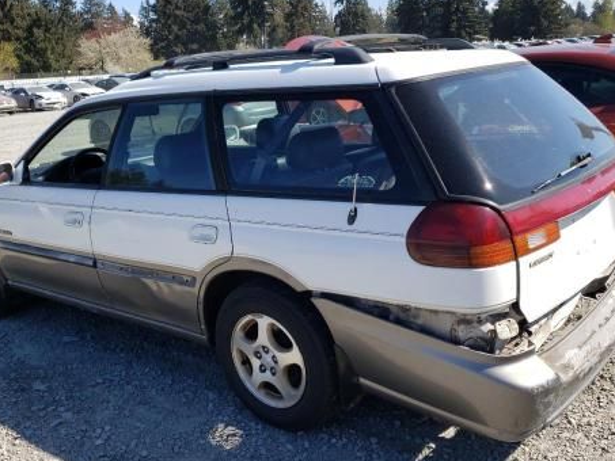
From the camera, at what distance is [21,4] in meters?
73.4

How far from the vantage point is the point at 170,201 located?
3.54 metres

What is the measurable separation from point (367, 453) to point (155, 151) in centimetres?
201

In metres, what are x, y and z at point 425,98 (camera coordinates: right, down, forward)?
(0.49, -0.55, 2.83)

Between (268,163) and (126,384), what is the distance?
5.61ft

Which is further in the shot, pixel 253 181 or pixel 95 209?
pixel 95 209

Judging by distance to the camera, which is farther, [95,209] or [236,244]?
[95,209]

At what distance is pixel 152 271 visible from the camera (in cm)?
366

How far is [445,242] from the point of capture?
2.56 meters

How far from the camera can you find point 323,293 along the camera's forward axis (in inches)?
116

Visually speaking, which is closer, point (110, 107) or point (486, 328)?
point (486, 328)

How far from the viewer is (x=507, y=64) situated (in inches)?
137

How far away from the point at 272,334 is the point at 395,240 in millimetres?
911

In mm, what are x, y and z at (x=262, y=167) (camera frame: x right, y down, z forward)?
(-222, -310, 3254)

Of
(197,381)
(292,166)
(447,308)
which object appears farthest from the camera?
(197,381)

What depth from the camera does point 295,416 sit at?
3224mm

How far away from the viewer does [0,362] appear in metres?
4.35

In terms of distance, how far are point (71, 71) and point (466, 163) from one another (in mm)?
77756

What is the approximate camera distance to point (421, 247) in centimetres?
262

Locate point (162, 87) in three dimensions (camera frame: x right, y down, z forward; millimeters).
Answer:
(-828, -815, 3752)

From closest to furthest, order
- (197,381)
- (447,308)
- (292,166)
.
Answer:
(447,308) < (292,166) < (197,381)

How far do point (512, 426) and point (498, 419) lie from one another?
55mm

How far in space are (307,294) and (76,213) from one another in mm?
1812
